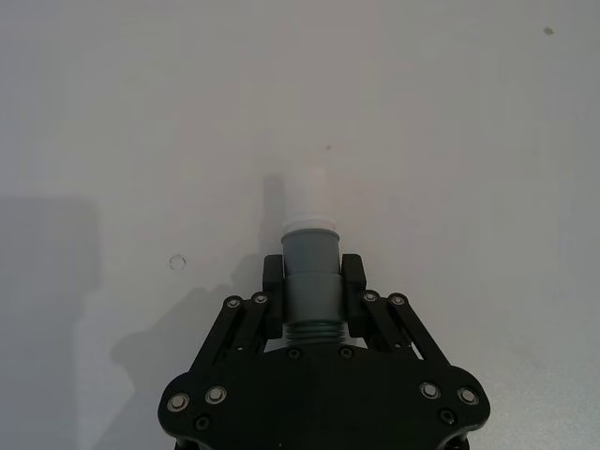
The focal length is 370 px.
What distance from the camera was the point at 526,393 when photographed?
0.155m

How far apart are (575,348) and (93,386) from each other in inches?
8.17

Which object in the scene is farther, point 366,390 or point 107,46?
point 107,46

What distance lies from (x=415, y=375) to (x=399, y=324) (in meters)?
0.038

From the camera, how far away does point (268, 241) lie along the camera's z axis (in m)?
0.174

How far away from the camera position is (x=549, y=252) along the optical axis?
17.4 cm

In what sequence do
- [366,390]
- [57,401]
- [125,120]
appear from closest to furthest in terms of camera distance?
1. [366,390]
2. [57,401]
3. [125,120]

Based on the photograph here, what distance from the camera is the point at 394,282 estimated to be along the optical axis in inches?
6.57

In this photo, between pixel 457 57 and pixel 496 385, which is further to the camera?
pixel 457 57

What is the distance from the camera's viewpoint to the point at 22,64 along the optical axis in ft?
0.642

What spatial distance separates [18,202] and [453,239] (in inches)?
8.08

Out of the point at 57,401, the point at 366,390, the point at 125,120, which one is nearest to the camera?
the point at 366,390

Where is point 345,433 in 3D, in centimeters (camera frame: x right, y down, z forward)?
(1.1, 4.9, 8.5)

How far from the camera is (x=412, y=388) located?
0.320ft

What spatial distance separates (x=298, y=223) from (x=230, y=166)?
49 mm

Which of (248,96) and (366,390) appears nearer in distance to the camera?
(366,390)

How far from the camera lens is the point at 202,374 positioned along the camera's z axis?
0.103 metres

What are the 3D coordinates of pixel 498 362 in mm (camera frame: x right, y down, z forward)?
(86, 59, 158)

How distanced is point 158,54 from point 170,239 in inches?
4.19

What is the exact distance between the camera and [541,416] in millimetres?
152

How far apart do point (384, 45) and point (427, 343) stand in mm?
164

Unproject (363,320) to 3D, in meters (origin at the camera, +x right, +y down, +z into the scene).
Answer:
(0.025, 0.037, 0.143)

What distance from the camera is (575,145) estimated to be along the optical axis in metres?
0.192
